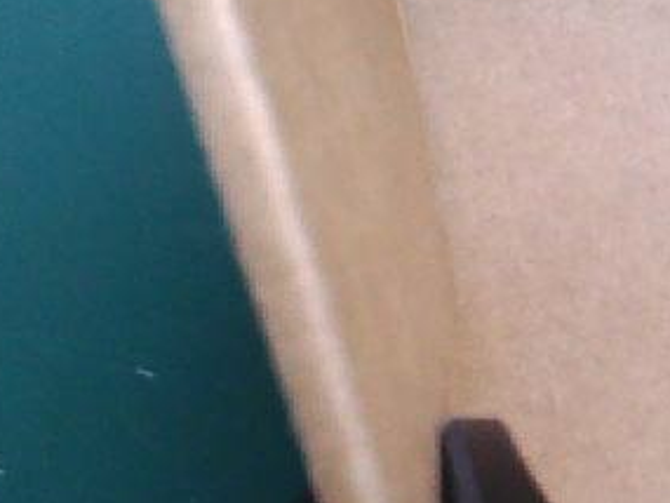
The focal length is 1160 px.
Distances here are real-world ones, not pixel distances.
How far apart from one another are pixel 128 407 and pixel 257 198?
0.117m

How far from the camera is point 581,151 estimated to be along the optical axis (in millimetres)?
153

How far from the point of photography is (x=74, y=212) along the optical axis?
183mm

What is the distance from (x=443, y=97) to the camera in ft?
0.503

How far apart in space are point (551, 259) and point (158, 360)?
6.6cm

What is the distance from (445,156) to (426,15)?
1.9 cm

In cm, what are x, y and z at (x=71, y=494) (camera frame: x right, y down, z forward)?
(-4.2, 3.9, 19.2)

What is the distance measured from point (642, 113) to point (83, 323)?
0.092m

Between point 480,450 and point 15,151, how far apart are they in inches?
4.03

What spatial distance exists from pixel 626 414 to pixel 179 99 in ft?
0.264

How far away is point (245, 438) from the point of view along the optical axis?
18.7 cm

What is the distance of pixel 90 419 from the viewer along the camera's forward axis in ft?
0.621

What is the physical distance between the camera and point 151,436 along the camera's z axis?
189mm

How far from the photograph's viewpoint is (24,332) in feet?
0.616

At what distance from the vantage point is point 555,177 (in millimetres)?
154

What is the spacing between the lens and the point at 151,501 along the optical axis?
7.52 inches

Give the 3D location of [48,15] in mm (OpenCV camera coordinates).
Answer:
(-43, -36, 177)

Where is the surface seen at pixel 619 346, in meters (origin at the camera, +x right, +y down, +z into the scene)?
(0.039, 0.013, 0.159)
